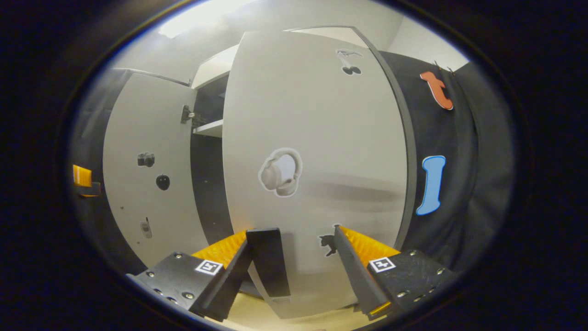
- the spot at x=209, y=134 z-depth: 16.1 inches
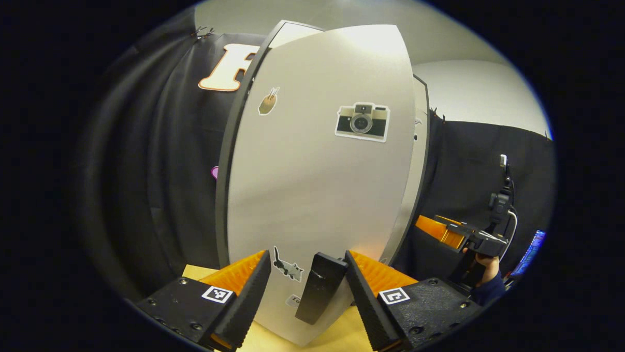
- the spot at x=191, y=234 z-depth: 21.9 inches
